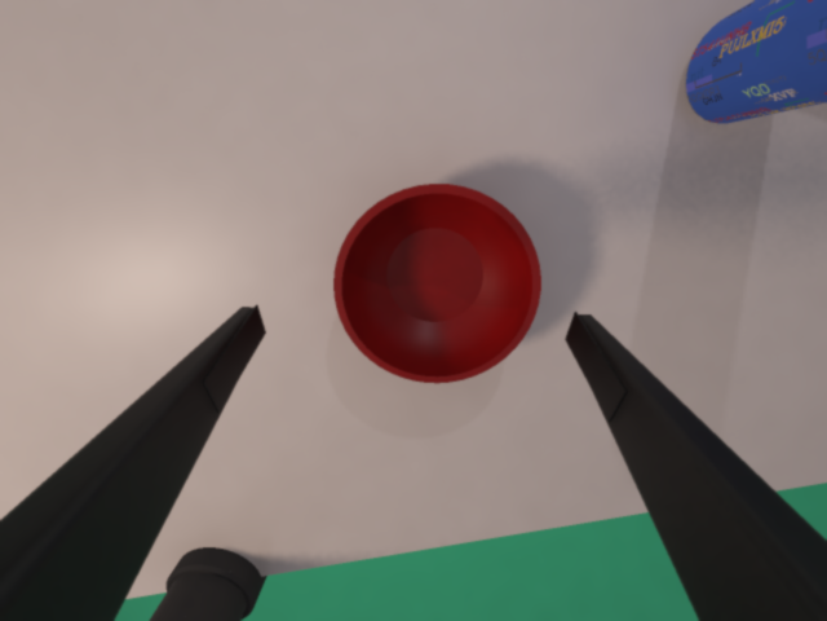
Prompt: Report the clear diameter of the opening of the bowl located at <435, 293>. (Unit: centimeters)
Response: 11.1 centimetres

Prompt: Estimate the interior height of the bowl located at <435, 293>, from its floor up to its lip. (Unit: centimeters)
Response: 3.8 centimetres

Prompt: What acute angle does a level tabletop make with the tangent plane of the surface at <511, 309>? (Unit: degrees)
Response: 64°

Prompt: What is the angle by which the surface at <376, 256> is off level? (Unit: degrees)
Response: 44°

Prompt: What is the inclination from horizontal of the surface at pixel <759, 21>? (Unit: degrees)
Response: 90°

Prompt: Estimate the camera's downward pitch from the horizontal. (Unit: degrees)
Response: 70°

